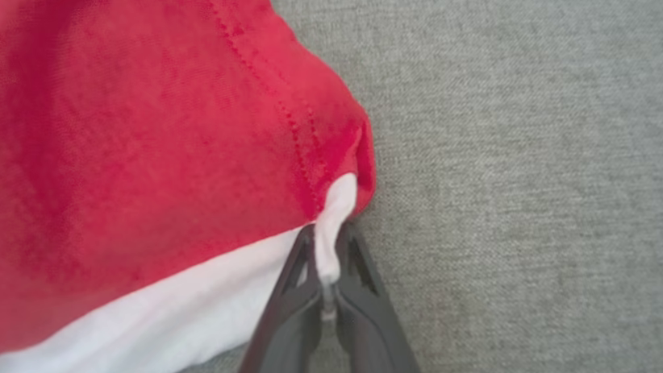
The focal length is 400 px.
[INFO] the spot at pixel (x=390, y=181) distance to camera (cm): 10.5
[INFO] the spot at pixel (x=559, y=328) depth from viewpoint (cm): 8.6
[INFO] sensor-to-spot at pixel (x=544, y=223) distance (cm): 9.6
[INFO] range to the spot at pixel (x=625, y=87) (cm): 10.8
